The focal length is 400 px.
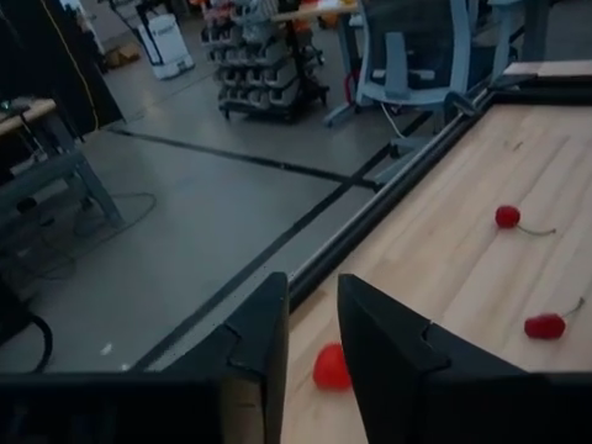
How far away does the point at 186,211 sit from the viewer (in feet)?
8.323

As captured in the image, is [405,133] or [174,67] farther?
[174,67]

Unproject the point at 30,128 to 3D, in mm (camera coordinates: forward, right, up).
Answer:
(2086, -1445, 507)

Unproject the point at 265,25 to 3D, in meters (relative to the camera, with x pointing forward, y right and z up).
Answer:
(2.923, -0.225, 1.445)

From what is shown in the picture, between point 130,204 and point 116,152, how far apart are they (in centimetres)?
132.7

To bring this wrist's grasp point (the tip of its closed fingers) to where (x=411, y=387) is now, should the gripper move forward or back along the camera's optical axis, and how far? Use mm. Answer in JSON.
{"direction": "back", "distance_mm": 46}

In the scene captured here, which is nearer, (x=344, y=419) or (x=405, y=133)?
(x=344, y=419)

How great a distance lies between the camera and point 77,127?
4.246 metres

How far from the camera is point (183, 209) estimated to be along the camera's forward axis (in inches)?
101.70

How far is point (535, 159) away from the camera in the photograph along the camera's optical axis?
55.2 cm

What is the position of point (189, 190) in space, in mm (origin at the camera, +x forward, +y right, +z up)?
(2780, -753, 221)

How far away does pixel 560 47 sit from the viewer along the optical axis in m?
3.057

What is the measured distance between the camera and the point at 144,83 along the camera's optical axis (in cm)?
574.8

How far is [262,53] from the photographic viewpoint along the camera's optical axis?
3.051 meters

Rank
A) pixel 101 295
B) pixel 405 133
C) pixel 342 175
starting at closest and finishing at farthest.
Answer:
pixel 101 295
pixel 342 175
pixel 405 133

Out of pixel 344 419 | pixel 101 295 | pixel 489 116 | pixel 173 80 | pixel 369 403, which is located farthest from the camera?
pixel 173 80

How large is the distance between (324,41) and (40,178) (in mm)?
3430

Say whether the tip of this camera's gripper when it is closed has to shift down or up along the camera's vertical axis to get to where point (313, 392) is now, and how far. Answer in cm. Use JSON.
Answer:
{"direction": "down", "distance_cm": 13.2}

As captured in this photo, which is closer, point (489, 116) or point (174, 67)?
point (489, 116)

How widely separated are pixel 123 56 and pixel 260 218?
530.7 cm

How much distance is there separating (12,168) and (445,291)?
2.674 meters

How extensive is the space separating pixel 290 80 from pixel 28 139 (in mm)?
1913

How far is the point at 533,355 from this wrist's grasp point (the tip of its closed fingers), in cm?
30.7

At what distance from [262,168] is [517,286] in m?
2.452

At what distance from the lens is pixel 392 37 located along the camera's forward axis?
1.632m

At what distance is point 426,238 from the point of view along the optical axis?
0.481 m

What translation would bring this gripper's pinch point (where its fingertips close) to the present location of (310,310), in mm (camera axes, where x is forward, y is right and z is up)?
(326, 10, -76)
